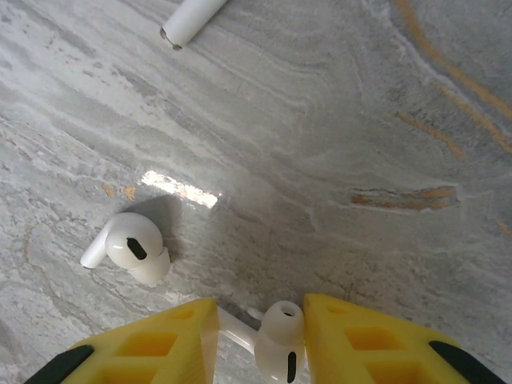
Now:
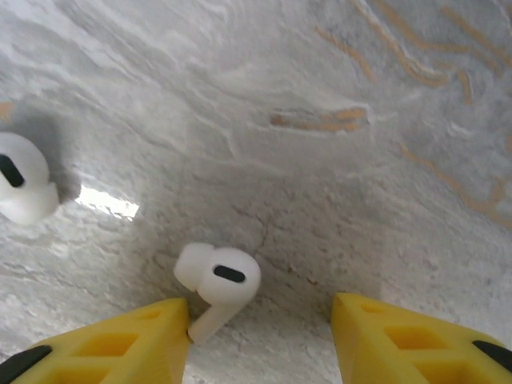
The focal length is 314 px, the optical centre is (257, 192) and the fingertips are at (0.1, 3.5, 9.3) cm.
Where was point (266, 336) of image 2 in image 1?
out of view
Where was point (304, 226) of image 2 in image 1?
[387, 295]
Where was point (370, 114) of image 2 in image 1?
[460, 192]
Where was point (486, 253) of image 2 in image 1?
out of view
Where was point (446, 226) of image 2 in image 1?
out of view
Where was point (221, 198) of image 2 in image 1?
[304, 265]
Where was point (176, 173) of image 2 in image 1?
[263, 242]
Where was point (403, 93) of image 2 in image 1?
[500, 170]
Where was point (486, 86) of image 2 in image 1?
out of view
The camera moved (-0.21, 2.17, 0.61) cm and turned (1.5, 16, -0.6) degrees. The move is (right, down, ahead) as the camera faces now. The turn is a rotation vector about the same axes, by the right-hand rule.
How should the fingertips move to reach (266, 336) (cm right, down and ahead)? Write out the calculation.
Same point in image 1: out of view, so can't triangulate
Depth ≈ 9.6 cm
Right of the camera = (x - centre x) × depth / focal length = (266 - 257) × 9.6 / 314 = 0.3 cm
Down from the camera = (y - centre y) × depth / focal length = (336 - 192) × 9.6 / 314 = 4.4 cm
From the fingertips = (right, down, depth) - fingertips = (0.3, 4.4, 9.6) - (0.1, 3.5, 9.3) = (0.2, 0.9, 0.3) cm
Would the fingertips close on that exact spot? yes
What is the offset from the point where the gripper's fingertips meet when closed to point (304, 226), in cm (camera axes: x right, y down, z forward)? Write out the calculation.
Same point in image 1: (387, 295)
Lens distortion: small
With the camera's turn undone = (387, 295) rotated by (-1.5, -16, 0.6) degrees = (292, 297)
Parallax in y = 297 - 226 = 71 px
Pixels from centre = 297 - 192 = 105 px
Depth = (focal length × move down - pixels from centre × move ahead) / parallax = (314 × 2.17 - 105 × 0.61) / 71 = (681.38 - 64.05) / 71 = 617.33 / 71 = 8.7 cm
Right of the camera = (x - centre x) × depth / focal length = (304 - 257) × 8.7 / 314 = 1.3 cm
Down from the camera = (y - centre y) × depth / focal length = (226 - 192) × 8.7 / 314 = 0.9 cm
From the fingertips = (right, down, depth) - fingertips = (1.3, 0.9, 8.7) - (0.1, 3.5, 9.3) = (1.2, -2.6, -0.6) cm
Would the fingertips close on that exact spot? no
